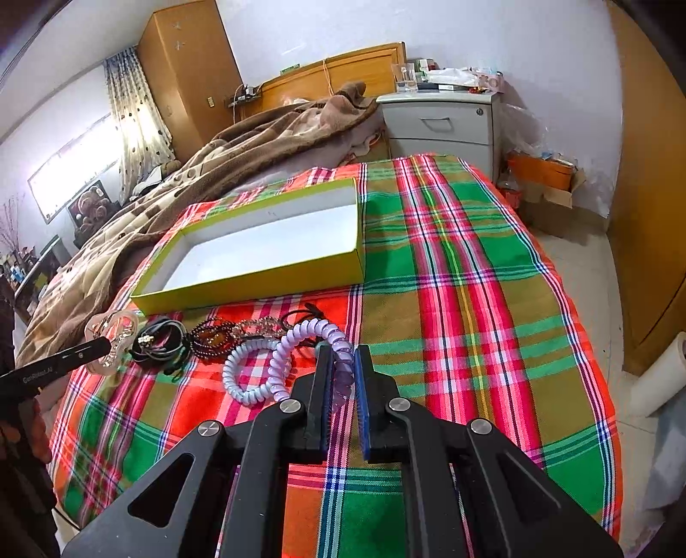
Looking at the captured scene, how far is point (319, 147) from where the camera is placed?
689mm

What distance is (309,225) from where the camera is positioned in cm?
30.0

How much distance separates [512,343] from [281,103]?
1.91m

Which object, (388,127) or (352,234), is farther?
(388,127)

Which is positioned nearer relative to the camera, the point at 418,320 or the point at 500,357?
the point at 500,357

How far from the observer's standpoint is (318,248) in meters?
0.26

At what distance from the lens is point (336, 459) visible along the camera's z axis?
0.12 metres

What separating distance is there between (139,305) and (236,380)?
0.19 m

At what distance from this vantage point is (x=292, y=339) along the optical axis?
0.14 meters

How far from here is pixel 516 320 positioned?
0.15m

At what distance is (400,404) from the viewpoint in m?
0.07

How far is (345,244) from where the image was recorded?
257 mm

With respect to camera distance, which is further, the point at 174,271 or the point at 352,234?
the point at 174,271

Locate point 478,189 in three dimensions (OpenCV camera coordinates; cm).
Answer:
(16.9, -12.1, 27.9)

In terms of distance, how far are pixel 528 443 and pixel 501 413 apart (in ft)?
0.09

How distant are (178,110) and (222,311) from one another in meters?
2.27

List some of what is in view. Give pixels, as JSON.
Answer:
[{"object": "lilac spiral coil hair tie", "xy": [317, 339]}]

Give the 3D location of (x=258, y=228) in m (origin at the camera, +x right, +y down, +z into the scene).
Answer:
(-0.111, -0.080, 0.334)
